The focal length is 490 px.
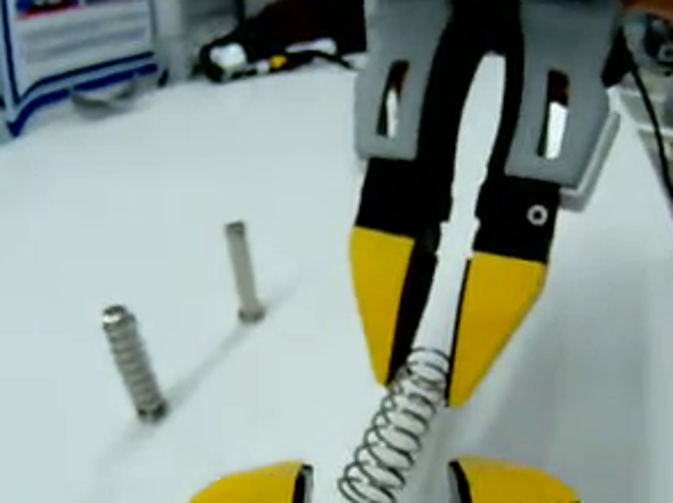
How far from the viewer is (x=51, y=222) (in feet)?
1.415

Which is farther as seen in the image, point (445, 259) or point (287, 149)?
point (287, 149)

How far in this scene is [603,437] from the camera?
0.171m

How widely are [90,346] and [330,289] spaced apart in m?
0.150

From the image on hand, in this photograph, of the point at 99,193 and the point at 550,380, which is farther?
the point at 99,193

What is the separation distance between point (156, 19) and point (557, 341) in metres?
2.843

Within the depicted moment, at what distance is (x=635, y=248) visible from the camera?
0.997 feet

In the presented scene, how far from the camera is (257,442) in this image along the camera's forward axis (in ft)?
0.631

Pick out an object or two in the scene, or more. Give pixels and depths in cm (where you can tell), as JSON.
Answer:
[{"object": "spring", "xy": [392, 433]}, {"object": "bare pin", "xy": [243, 270], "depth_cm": 25.7}]

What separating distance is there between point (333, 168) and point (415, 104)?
0.368 metres

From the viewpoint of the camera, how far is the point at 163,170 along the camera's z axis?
54.3 cm

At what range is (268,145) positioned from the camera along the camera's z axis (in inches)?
23.55

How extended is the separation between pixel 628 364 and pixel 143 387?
0.228 m

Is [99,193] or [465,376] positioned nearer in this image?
[465,376]

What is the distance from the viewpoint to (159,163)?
57.4cm

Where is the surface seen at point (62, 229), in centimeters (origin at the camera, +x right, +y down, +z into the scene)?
(-26.2, -1.9, 41.3)

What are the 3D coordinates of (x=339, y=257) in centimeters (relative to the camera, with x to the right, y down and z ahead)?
(0.2, 0.4, 32.9)

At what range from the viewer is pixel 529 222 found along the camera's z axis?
12.1 centimetres
